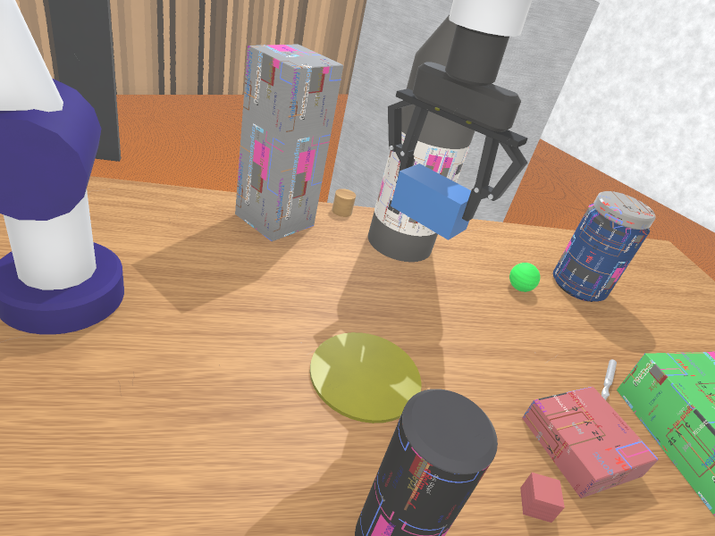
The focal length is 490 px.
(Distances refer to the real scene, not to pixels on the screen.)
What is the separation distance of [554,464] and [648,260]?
19.29 inches

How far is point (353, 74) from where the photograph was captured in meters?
1.775

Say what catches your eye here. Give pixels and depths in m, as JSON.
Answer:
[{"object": "can", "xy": [429, 466], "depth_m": 0.249}, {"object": "jar", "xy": [603, 246], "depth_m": 0.593}, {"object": "coaster", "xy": [364, 377], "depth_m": 0.452}]

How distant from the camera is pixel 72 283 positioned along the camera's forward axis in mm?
424

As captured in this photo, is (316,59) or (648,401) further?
(316,59)

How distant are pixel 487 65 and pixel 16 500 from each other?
46.0 cm

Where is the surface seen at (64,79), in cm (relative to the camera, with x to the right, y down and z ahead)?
(-127.0, -82.0, 214.8)

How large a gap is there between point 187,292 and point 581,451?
0.388m

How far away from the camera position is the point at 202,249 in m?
0.561

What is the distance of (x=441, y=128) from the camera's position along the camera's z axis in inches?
20.73

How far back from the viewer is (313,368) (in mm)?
448

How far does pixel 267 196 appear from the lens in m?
0.577

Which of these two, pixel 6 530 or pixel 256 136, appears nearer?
pixel 6 530

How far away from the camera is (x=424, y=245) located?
62.2 centimetres

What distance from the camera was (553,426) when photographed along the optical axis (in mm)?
422

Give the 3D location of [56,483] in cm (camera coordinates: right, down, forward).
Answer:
(-19.9, 14.3, 32.7)

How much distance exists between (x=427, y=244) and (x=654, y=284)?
0.359 meters
